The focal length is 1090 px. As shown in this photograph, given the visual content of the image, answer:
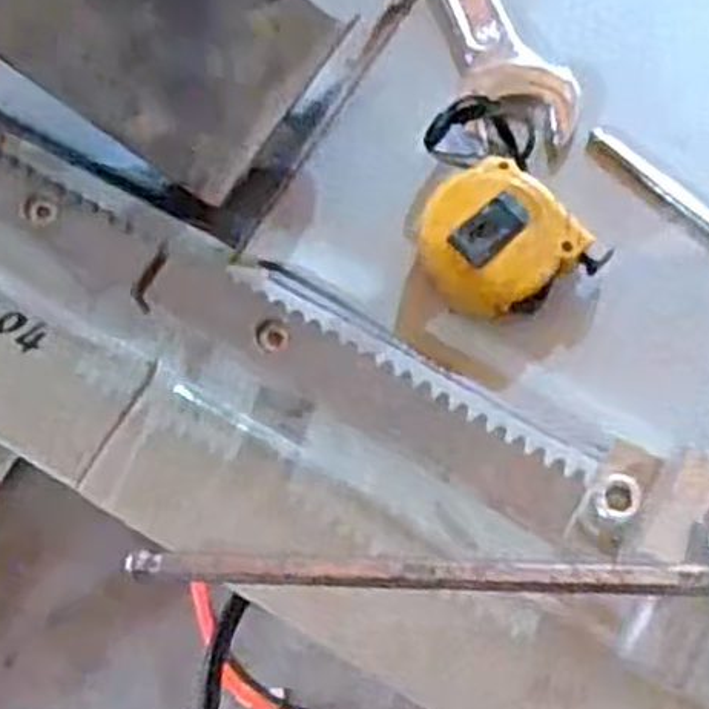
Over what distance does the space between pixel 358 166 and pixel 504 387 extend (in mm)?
126

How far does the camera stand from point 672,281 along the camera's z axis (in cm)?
46.4

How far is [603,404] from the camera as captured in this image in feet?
1.45

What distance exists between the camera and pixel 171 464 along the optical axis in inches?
17.70

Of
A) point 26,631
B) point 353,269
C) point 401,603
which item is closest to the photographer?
point 401,603

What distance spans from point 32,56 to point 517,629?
0.29 metres

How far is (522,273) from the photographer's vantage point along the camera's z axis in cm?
43.8

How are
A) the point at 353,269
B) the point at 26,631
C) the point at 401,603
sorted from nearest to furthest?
the point at 401,603
the point at 353,269
the point at 26,631

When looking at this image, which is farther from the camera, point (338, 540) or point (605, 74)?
point (605, 74)

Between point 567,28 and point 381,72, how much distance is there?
89 mm

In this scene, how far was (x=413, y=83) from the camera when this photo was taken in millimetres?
504

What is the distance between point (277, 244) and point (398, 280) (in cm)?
5.6

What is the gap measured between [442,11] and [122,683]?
0.97 metres

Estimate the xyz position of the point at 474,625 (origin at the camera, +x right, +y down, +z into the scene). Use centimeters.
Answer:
(4.7, 10.5, 41.9)

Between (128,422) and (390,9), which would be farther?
(390,9)

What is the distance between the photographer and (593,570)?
29.2cm

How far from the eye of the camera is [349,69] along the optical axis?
50.7cm

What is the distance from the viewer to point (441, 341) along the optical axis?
45.0cm

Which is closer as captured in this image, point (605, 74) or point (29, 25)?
point (29, 25)

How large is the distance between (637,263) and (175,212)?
8.00 inches

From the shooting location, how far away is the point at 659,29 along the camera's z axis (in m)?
0.50

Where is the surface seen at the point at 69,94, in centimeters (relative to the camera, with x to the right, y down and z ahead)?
(-10.9, -10.0, 42.6)

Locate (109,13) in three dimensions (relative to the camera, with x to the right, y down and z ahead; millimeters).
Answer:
(-96, -135, 436)
